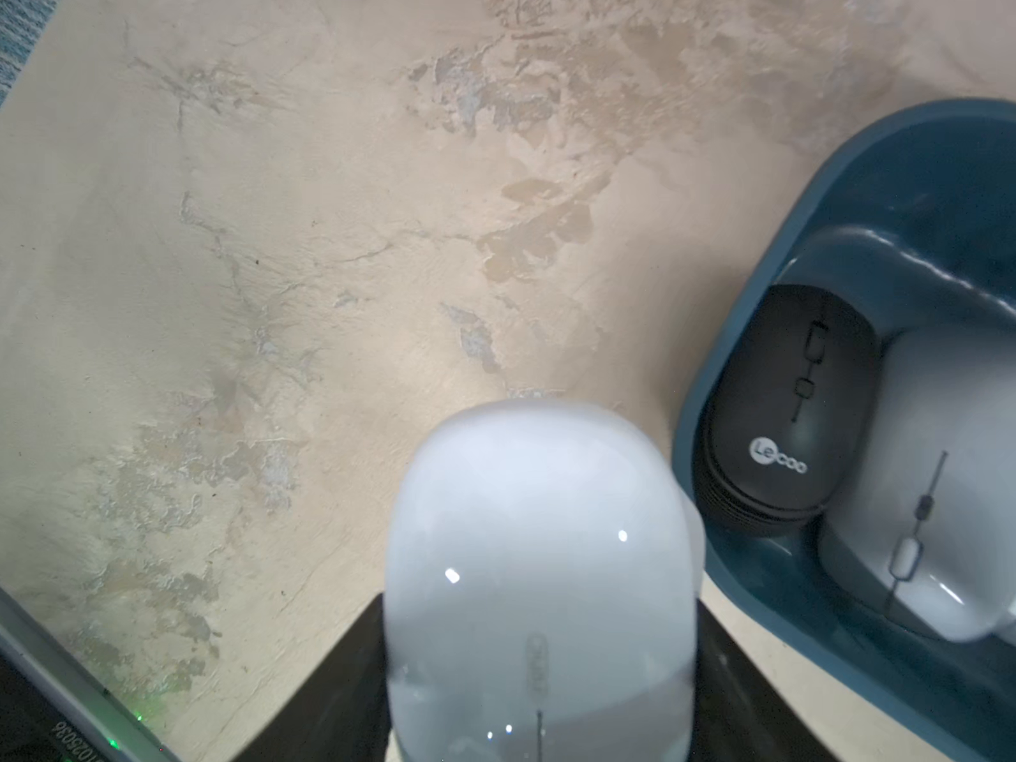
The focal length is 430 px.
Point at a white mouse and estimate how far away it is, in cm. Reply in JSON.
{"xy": [538, 551], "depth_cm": 7.4}
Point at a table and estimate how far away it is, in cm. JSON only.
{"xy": [233, 265], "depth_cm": 23.7}
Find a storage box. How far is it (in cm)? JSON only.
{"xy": [928, 152], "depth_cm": 14.7}
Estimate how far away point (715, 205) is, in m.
0.205
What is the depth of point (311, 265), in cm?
23.1
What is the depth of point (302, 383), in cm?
22.8
